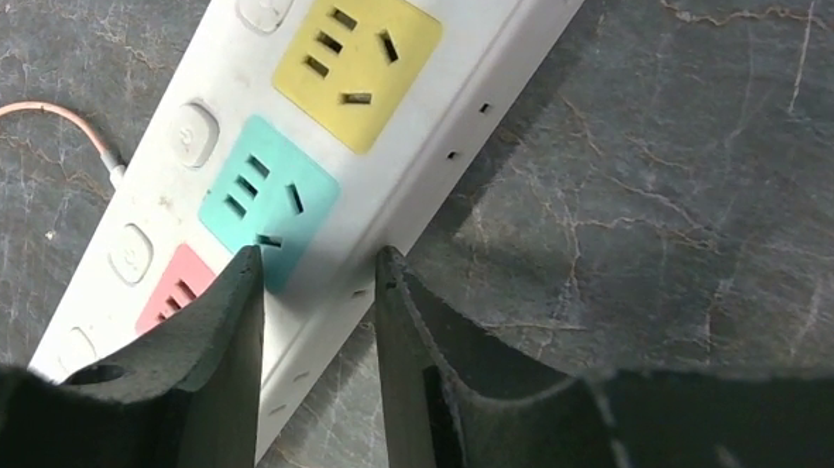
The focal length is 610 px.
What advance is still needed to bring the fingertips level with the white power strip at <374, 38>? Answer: 3.2cm
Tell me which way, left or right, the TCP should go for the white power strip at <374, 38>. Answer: right
